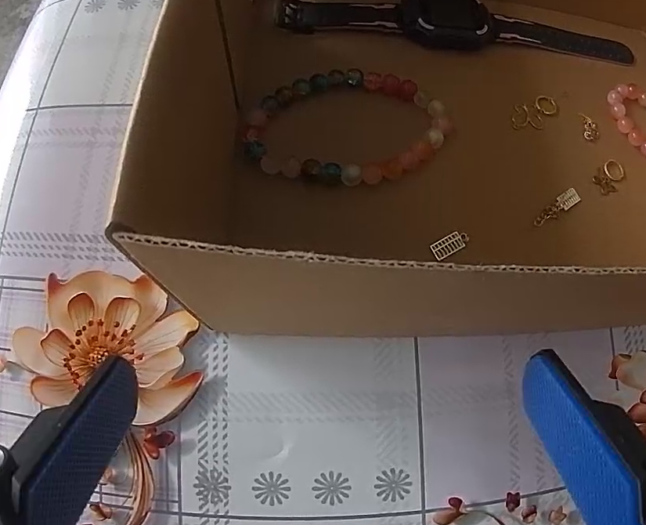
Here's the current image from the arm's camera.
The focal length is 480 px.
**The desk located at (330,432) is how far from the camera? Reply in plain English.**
Close to 189 mm.

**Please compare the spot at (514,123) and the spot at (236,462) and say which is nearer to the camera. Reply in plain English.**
The spot at (236,462) sits closer.

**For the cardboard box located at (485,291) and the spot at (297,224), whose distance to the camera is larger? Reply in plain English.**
The spot at (297,224) is further away.

